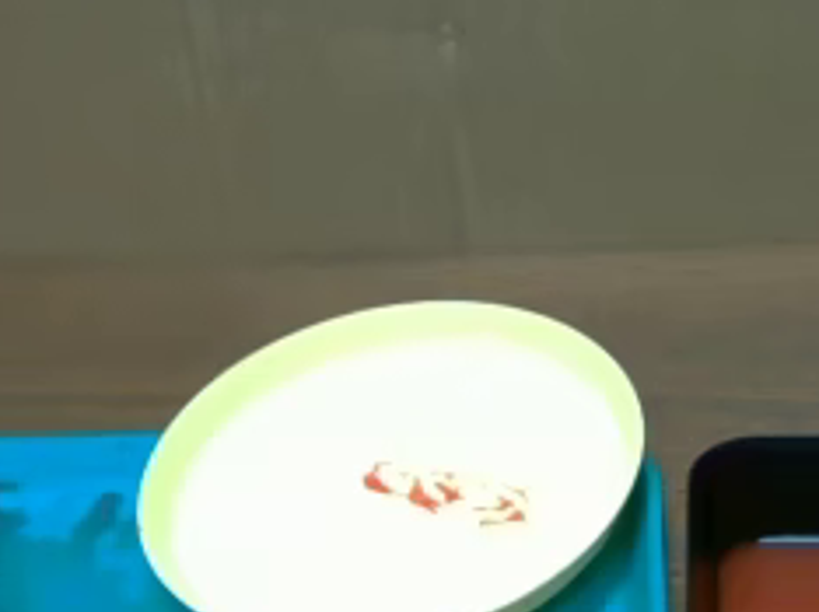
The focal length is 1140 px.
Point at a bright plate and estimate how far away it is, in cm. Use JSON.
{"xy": [390, 477], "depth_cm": 42.9}
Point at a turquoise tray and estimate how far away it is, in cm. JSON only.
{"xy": [29, 494], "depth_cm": 47.1}
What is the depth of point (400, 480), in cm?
42.8
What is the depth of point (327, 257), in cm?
68.3
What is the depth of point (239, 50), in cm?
64.6
